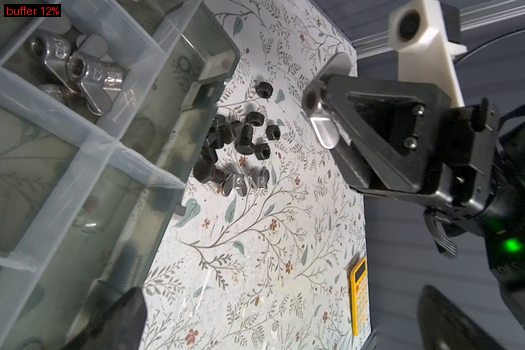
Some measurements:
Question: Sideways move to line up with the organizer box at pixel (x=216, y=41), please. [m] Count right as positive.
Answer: -0.063

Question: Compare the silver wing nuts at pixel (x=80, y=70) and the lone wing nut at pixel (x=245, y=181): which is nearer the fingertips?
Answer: silver wing nuts

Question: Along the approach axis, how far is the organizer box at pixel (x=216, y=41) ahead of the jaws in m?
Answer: 0.238

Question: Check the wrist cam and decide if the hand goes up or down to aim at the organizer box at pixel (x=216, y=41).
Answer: up

